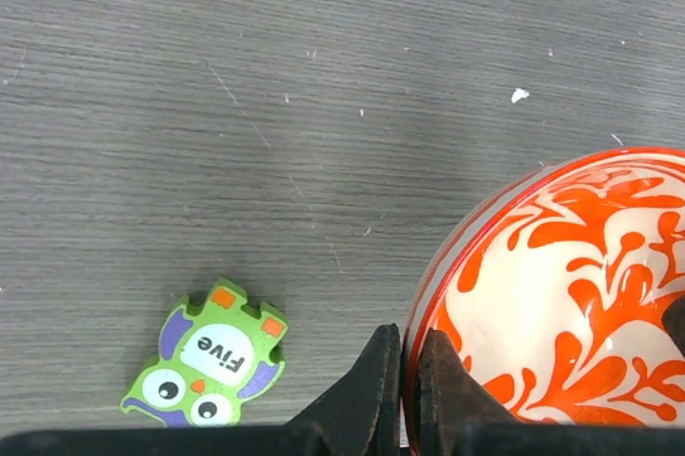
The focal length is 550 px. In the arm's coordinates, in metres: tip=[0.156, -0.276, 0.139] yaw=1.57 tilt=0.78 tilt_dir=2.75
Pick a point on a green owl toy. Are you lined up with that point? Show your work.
Green owl toy: pixel (217, 365)
Where the gripper would land if lowered straight down: (319, 277)
Offset right in the image ~ -0.049 m
Offset up in the image ~ -0.035 m
Image right, in the arm's axes = (cos(yaw), sin(yaw)) = (cos(1.57), sin(1.57)) = (0.001, 1.000)
Image up, in the arm's axes = (-sin(yaw), cos(yaw)) = (-1.000, 0.001)
Move = offset right * image right + offset up * image up = -0.049 * (0.001, 1.000) + (-0.035) * (-1.000, 0.001) = (0.035, -0.049) m
New position = tip + move = (0.156, -0.276) + (0.035, -0.049) = (0.191, -0.325) m
Distance to move = sqrt(0.035**2 + (-0.049)**2) = 0.060 m
Lined up (within 0.02 m)? 0.060 >= 0.02, so no
